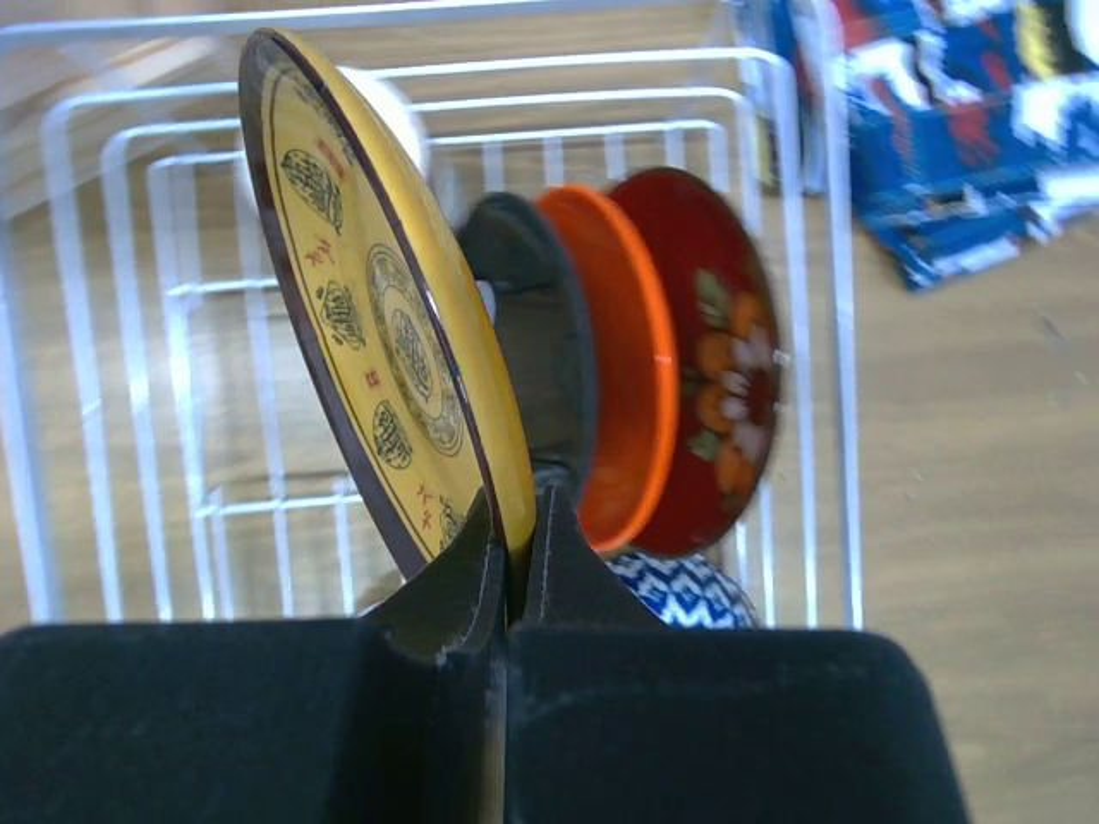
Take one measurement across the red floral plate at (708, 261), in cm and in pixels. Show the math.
Physical size ≈ 13.4 cm
Edge pixels: (688, 173), (713, 541)
Size in the image = √((713 - 688)² + (541 - 173)²) = 369 px
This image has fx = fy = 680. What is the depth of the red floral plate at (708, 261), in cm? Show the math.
Distance = focal length × physical size / size in the image = 680 × 13.4 / 369 = 24.7 cm
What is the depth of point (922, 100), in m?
0.31
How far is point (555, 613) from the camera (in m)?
0.08
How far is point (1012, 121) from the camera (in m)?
0.31
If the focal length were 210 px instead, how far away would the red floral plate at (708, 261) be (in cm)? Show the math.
Distance = focal length × physical size / size in the image = 210 × 13.4 / 369 = 7.6 cm
